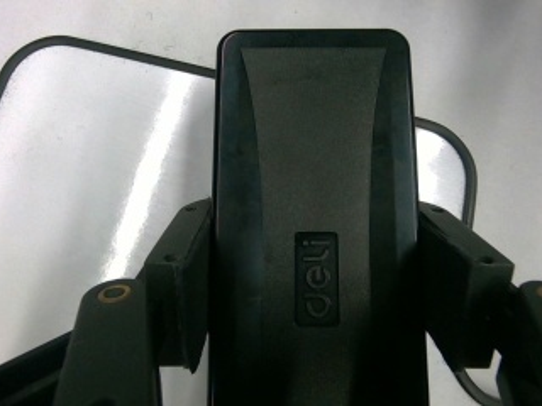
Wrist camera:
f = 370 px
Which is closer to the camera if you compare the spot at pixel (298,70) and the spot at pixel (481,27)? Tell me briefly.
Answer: The spot at pixel (298,70) is in front.
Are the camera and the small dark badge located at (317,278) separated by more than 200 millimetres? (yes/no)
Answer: No
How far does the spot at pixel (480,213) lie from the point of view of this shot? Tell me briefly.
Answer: The camera is 121 millimetres from the spot at pixel (480,213).
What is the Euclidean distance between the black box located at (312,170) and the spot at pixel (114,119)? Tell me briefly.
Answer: About 78 millimetres, straight-line.
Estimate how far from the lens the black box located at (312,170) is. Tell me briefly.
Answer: The depth is 80 millimetres.
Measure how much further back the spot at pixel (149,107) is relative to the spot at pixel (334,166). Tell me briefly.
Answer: 44 millimetres behind.
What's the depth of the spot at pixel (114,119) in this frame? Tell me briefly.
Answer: Its depth is about 124 millimetres.
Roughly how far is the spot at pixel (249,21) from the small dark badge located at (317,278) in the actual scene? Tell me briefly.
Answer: ~102 millimetres
